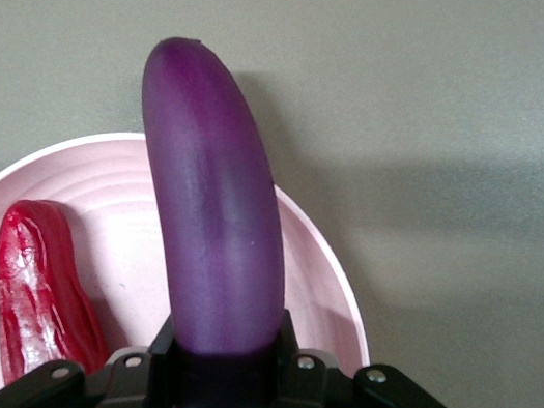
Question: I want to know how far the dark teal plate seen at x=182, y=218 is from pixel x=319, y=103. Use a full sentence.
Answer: No dark teal plate in view, so I can't say.

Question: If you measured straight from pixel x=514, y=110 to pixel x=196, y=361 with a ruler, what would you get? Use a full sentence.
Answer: The Euclidean distance from pixel x=514, y=110 to pixel x=196, y=361 measures 15.7 centimetres.

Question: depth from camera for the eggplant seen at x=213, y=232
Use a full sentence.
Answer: The depth of the eggplant seen at x=213, y=232 is 10.4 centimetres.

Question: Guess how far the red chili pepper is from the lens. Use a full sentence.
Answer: The distance from the camera to the red chili pepper is 15.4 centimetres.

